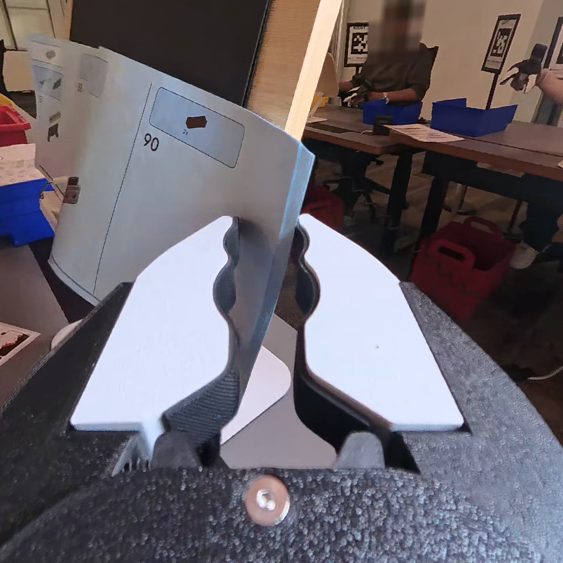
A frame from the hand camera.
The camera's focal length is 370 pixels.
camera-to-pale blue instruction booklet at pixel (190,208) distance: 15.5 centimetres
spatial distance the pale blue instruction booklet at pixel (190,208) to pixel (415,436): 12.3 centimetres
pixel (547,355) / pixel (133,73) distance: 179.3 centimetres
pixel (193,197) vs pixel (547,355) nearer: pixel (193,197)
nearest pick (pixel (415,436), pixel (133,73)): pixel (415,436)
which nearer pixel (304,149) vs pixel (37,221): pixel (304,149)
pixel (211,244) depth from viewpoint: 10.8 centimetres
